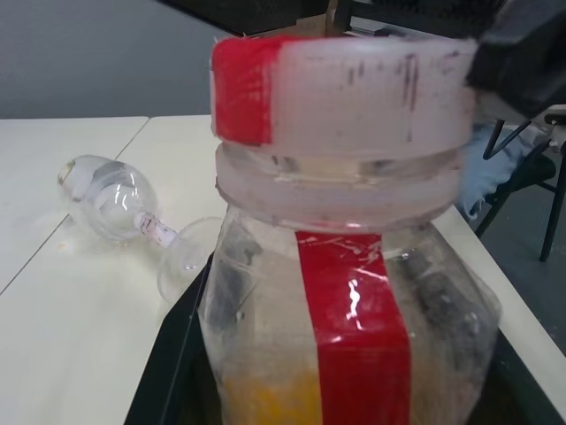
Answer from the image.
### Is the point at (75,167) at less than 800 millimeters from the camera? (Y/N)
Y

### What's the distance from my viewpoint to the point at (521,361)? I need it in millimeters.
Roughly 65 millimeters from the viewpoint.

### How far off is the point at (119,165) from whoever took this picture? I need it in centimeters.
Estimated at 30.4 centimeters.

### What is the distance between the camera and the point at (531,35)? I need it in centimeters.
The depth is 7.6 centimeters.

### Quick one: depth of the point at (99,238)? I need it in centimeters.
The camera is 33.2 centimeters from the point at (99,238).

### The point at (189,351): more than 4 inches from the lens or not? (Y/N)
N

